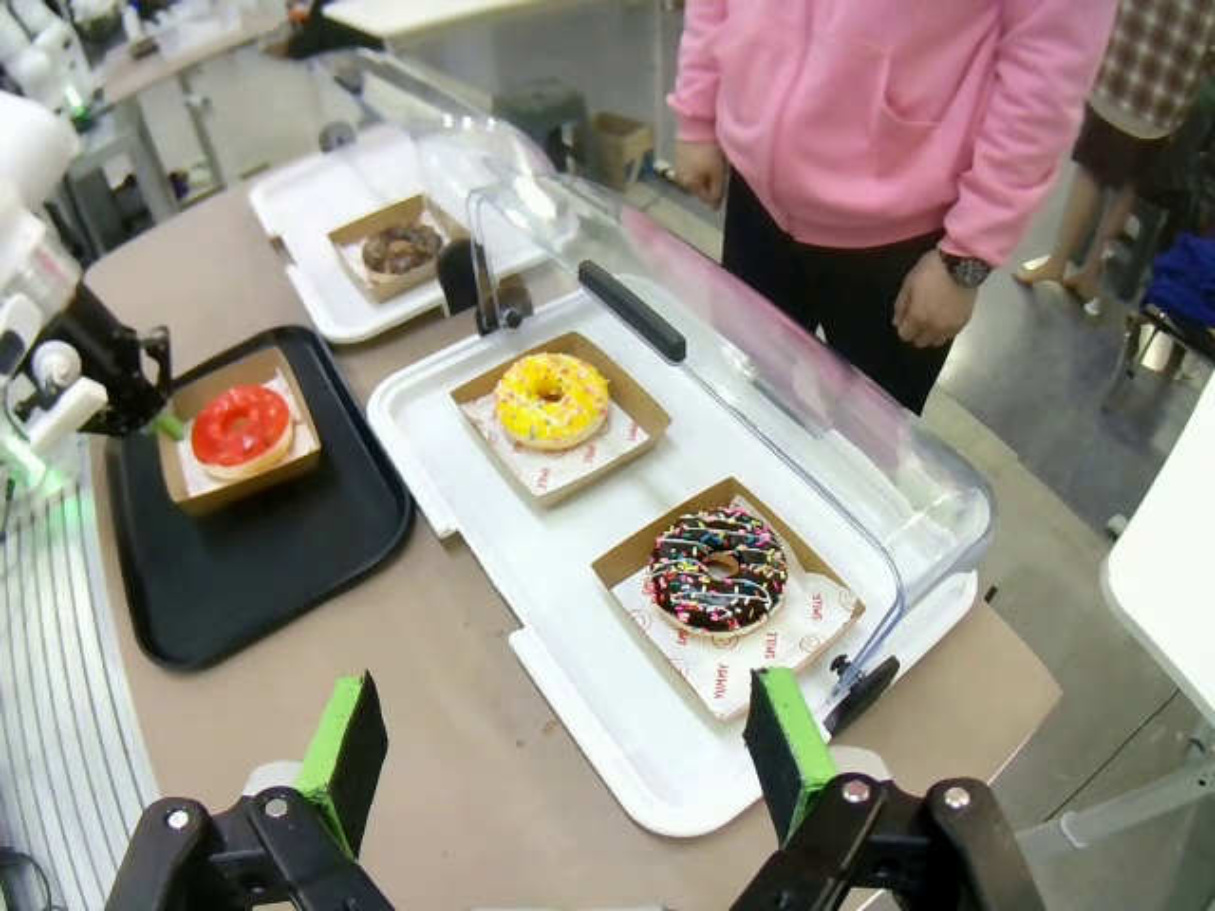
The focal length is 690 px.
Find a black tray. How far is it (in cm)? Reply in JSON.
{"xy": [221, 577], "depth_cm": 49.6}
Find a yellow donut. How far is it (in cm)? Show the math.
Location: (551, 397)
Opposite edges: (496, 401), (608, 401)
Size in pixels = 608 - 496 = 112 px
Physical size ≈ 8.9 cm
Distance = focal length * physical size / size in pixels = 690 * 8.9 / 112 = 54.8 cm
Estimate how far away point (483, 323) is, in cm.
59.7
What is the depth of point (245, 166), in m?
2.832
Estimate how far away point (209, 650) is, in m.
0.458
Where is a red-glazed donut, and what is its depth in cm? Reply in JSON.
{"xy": [242, 427], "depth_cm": 53.5}
